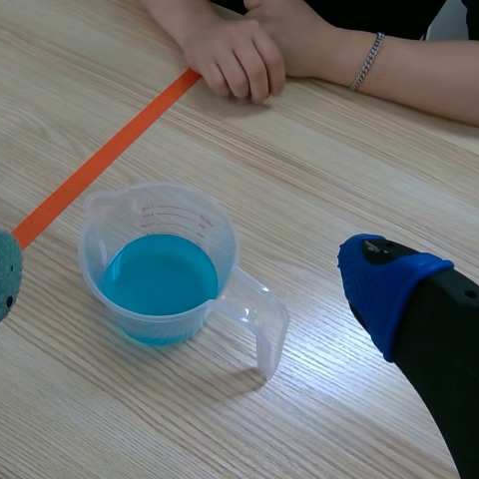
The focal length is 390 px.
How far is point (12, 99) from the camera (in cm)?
39.8
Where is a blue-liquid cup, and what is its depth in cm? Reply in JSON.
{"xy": [136, 212], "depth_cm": 26.3}
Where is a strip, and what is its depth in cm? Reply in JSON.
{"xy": [32, 227], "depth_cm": 32.3}
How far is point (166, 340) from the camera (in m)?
0.267
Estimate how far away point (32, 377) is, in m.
0.265
